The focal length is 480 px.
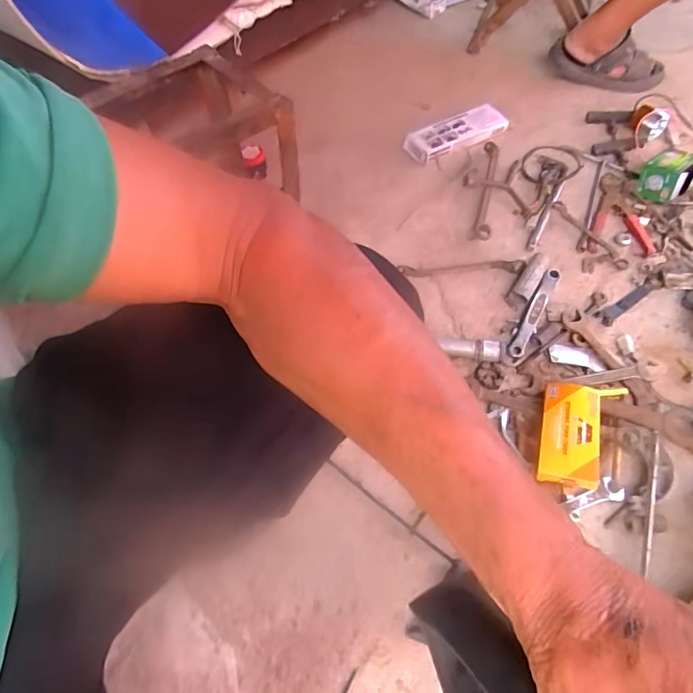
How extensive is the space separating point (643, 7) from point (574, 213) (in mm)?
448

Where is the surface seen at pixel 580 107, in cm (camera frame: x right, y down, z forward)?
(52.3, -53.2, 107.4)

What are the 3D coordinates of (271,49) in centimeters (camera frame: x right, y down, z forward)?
(-16.3, -64.4, 104.3)

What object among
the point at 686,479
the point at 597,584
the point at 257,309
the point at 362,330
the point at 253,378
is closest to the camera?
the point at 597,584

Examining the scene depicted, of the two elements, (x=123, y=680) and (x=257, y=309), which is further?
(x=123, y=680)

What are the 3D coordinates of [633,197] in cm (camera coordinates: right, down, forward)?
(54.7, -28.5, 91.9)

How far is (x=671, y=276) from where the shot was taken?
0.823 metres

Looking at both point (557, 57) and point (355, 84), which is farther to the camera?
point (355, 84)

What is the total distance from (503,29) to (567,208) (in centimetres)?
58.4

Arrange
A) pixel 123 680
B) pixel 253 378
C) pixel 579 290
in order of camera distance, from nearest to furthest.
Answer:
1. pixel 253 378
2. pixel 123 680
3. pixel 579 290

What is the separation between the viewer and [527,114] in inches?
43.65

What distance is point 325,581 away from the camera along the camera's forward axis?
0.603m

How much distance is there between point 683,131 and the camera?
100.3 centimetres

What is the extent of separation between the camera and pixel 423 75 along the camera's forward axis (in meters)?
1.242

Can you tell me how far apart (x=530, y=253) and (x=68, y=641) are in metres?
0.826

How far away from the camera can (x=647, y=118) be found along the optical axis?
0.974m

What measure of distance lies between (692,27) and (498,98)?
57.1cm

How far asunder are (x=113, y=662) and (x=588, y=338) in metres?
0.769

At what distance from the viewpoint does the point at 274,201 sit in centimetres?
26.5

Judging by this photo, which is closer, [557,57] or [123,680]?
[123,680]

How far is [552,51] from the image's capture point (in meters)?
1.101

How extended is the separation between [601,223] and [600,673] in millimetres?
880

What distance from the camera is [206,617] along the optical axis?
57.5cm
